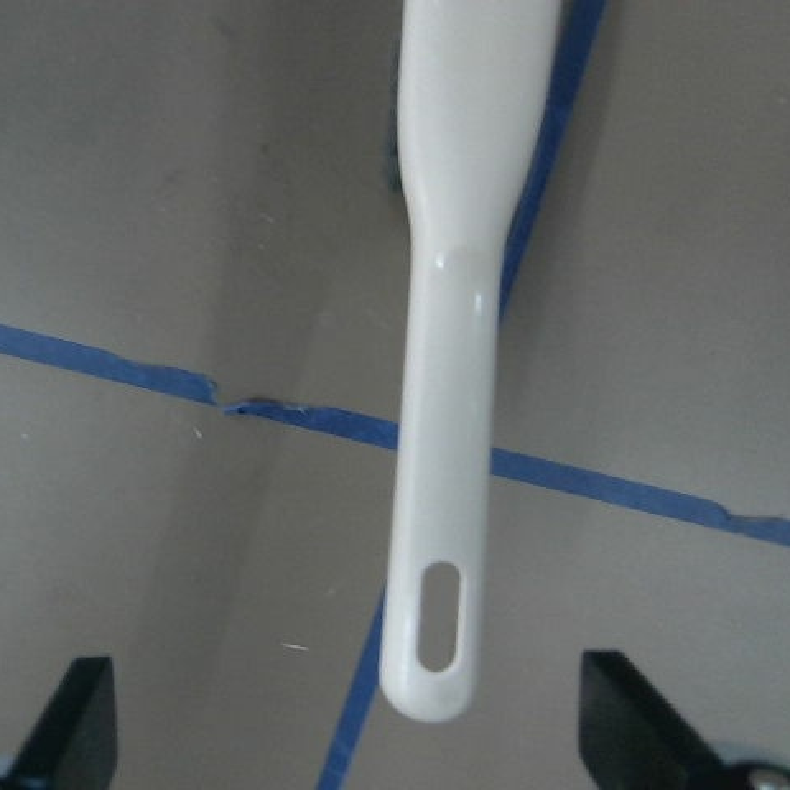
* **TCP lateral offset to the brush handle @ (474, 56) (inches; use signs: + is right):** 1.4
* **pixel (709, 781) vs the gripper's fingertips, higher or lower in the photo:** lower
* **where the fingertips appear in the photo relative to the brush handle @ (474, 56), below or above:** below
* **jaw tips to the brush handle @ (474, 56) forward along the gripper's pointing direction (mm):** 41
